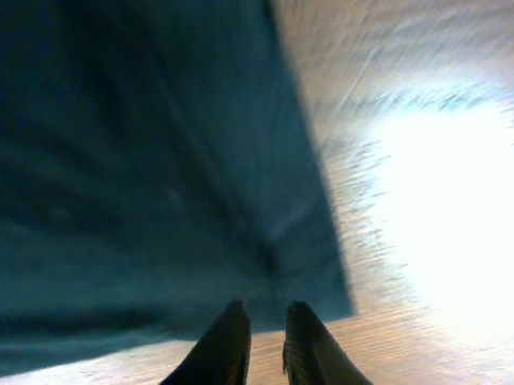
> fingertips to the dark fabric near [129, 212] under 8.3 cm?
A. Yes B. No
A
